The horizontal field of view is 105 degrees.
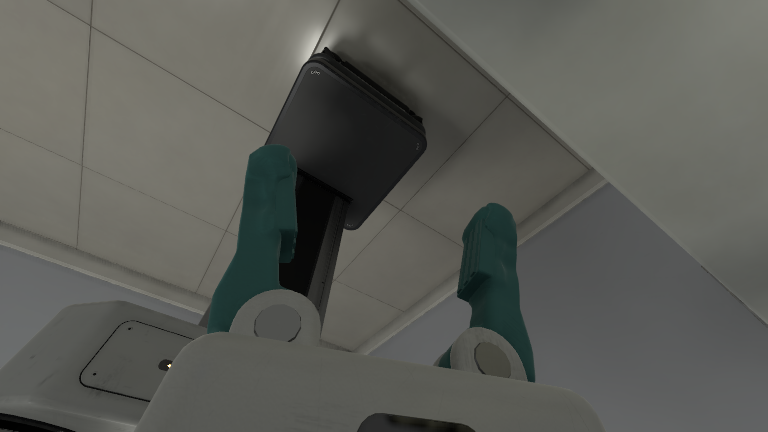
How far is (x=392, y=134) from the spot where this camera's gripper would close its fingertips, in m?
0.762

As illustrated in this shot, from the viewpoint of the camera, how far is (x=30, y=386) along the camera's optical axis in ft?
0.633

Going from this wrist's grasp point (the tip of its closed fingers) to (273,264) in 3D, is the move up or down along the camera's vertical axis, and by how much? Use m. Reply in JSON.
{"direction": "down", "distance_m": 0.021}

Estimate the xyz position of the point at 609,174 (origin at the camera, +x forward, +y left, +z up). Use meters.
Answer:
(0.290, -0.221, 0.041)

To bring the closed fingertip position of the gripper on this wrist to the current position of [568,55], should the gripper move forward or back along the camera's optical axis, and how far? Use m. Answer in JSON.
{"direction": "forward", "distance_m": 0.105}

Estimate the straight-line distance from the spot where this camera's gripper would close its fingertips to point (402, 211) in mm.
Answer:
1210

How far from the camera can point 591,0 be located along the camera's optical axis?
20.7cm

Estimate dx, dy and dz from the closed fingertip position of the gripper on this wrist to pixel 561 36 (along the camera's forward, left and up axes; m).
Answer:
(0.098, -0.131, 0.125)

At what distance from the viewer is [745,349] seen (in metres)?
0.638

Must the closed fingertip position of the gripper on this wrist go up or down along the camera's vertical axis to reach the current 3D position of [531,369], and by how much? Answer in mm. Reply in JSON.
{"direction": "down", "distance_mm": 47}

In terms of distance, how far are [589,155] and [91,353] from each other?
1.436 feet

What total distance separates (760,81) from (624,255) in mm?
861

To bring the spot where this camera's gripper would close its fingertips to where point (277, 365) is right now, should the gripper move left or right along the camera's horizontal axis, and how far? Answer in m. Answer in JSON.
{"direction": "left", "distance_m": 0.017}

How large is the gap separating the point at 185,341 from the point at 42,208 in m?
1.831

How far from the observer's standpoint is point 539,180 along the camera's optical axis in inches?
47.59

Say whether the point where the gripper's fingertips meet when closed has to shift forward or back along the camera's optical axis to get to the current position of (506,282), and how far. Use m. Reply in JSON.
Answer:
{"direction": "back", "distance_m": 0.029}

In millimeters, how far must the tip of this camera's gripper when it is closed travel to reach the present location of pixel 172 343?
242

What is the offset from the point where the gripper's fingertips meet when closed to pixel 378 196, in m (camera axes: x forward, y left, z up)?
(0.861, 0.020, 0.056)

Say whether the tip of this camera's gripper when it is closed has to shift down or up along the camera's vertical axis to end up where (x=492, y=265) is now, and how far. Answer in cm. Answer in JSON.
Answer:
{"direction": "down", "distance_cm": 2.5}

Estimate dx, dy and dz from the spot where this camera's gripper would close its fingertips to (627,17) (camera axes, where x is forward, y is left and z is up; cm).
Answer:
(8.9, -17.3, 13.4)
